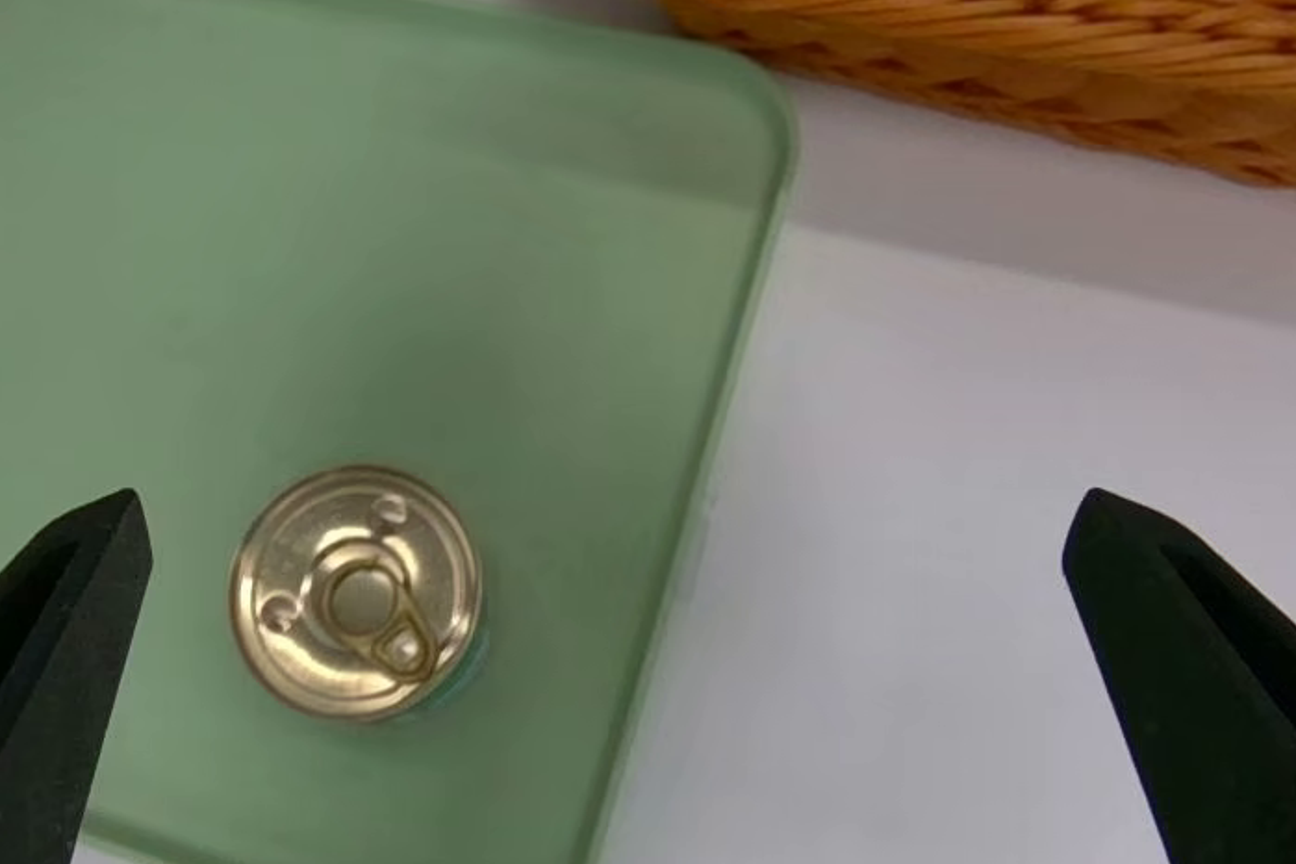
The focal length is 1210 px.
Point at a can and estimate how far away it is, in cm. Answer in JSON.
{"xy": [353, 590], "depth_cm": 30.6}
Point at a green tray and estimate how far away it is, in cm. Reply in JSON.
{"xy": [73, 219], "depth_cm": 38.1}
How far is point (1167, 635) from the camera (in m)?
0.10
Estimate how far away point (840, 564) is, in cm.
32.4
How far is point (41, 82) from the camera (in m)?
0.39
